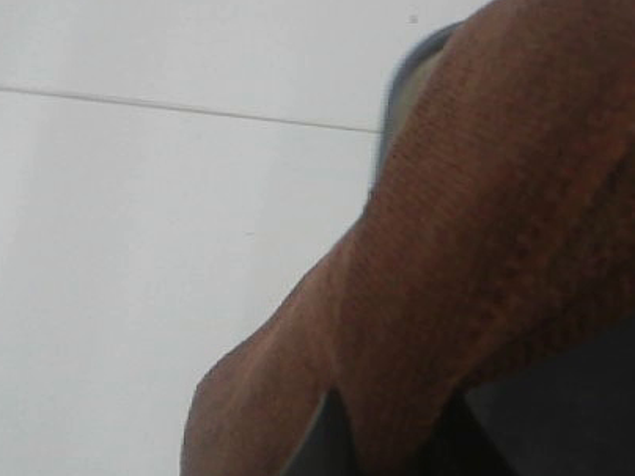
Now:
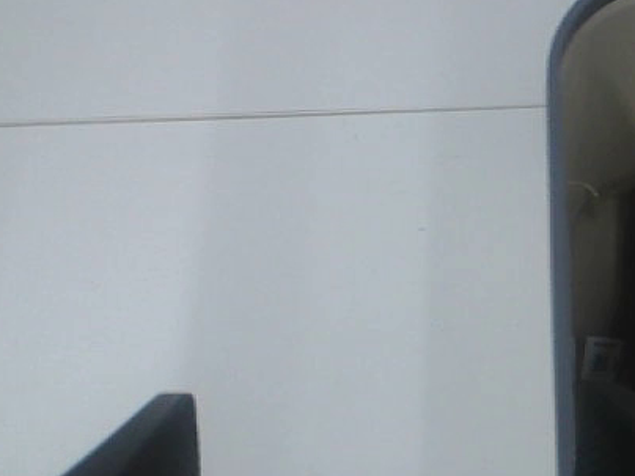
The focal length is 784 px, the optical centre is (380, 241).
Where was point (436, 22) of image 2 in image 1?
[290, 38]
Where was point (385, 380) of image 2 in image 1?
[194, 381]
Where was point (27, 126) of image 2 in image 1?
out of view
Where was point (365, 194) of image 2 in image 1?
[198, 193]
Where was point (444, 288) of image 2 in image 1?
[265, 295]
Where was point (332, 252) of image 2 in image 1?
[156, 246]
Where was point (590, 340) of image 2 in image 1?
hidden
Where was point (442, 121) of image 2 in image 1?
[284, 134]
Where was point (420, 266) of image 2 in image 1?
[244, 271]
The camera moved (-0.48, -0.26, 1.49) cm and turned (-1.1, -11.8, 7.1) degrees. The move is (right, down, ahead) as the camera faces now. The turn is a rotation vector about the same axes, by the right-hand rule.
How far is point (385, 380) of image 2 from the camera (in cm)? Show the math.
In image 1: (194, 381)
Lens distortion: small
Without the rotation = (194, 381) rotated by (1.1, 11.8, -7.1) degrees = (376, 374)
Parallax in x = 376 - 385 = -9 px, too small to triangulate
Depth by eye: about 48.0 cm
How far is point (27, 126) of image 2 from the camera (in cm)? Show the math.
In image 1: out of view, so can't triangulate
Depth by eye: about 58.7 cm
